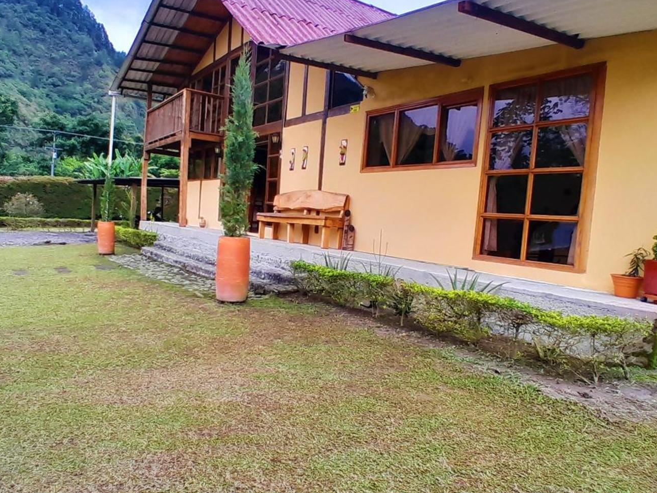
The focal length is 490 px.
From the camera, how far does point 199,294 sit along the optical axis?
7.05m

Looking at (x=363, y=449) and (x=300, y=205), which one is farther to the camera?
(x=300, y=205)

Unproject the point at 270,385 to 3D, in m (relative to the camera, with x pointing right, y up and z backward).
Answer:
(-0.43, -1.01, -3.57)

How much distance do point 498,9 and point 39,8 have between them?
195ft

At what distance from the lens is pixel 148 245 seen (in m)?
12.0

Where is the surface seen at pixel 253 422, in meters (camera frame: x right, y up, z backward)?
(-0.45, -1.05, -2.95)

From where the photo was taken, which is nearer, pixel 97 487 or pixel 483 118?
pixel 97 487

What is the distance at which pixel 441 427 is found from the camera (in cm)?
300

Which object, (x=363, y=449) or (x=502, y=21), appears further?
(x=502, y=21)

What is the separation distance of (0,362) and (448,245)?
523cm

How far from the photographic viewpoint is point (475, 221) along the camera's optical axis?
6437mm

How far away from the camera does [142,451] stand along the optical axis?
252cm

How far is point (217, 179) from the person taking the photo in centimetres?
1281

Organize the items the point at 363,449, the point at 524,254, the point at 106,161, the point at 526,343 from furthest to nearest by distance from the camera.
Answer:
the point at 106,161 > the point at 524,254 > the point at 526,343 > the point at 363,449

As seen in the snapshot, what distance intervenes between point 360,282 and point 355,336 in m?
1.06

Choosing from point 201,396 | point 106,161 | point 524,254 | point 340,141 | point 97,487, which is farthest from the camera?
point 106,161

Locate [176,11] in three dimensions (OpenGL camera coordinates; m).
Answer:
(-3.90, 5.99, -12.49)

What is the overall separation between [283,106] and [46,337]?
23.9ft

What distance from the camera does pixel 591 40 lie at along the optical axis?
5.45m

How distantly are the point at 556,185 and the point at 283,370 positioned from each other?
384 centimetres

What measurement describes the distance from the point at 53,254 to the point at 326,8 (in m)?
8.51

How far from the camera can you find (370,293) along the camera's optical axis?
5859mm

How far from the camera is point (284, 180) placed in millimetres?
10225
